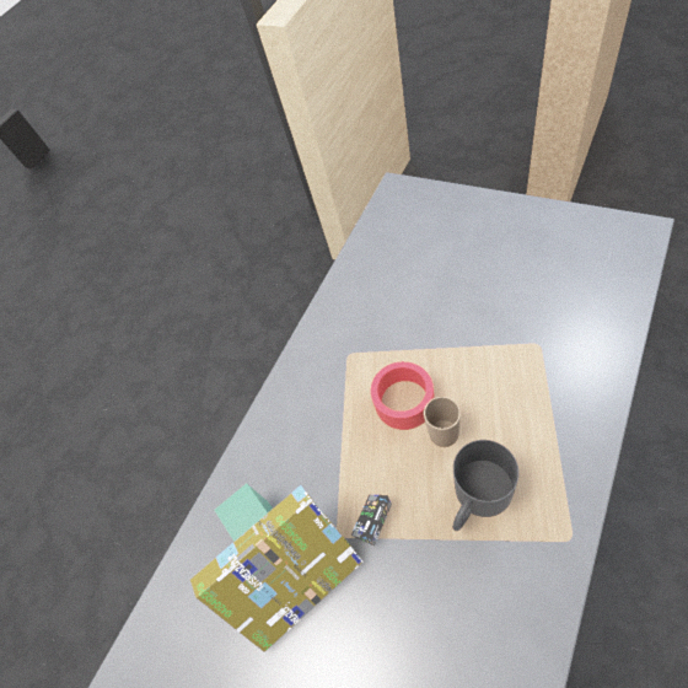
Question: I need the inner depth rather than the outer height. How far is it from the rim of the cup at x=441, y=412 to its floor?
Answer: 8 centimetres.

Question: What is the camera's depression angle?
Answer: 56 degrees.

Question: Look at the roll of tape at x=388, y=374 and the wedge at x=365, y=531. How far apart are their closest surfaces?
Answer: 11 centimetres.

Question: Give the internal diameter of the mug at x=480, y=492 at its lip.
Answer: 8 centimetres.

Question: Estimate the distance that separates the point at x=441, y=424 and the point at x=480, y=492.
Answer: 12 centimetres.

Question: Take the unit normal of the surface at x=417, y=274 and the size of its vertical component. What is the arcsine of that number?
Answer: 90 degrees.

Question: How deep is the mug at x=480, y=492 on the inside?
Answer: 8 centimetres.

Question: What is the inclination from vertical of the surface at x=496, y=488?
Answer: 90 degrees.

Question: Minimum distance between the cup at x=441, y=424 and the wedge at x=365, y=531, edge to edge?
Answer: 11 centimetres.

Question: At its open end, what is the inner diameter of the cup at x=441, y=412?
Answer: 5 centimetres.

